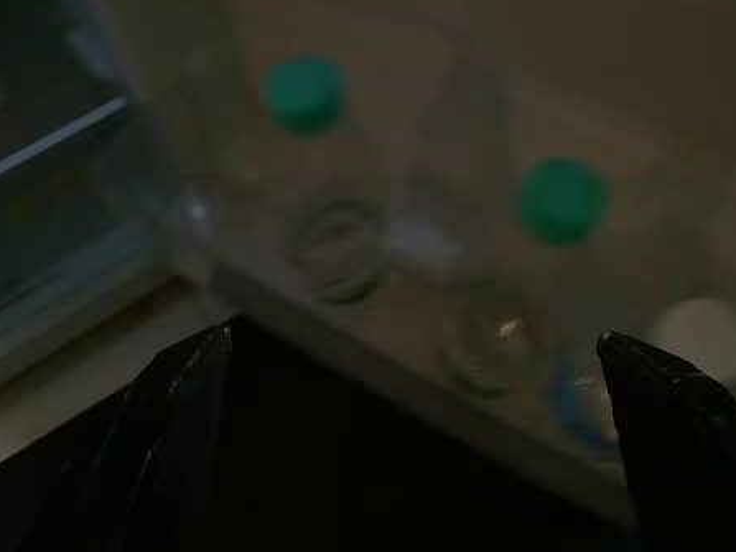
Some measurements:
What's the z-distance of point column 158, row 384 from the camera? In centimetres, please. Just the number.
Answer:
8.5
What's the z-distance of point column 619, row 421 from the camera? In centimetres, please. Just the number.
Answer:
10.3
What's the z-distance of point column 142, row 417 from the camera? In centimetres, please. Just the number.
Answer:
7.9
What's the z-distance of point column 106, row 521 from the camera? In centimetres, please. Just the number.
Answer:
6.7
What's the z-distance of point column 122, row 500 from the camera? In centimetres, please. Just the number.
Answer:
6.9
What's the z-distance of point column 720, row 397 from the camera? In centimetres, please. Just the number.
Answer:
8.3
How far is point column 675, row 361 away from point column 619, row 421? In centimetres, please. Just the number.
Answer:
1.5
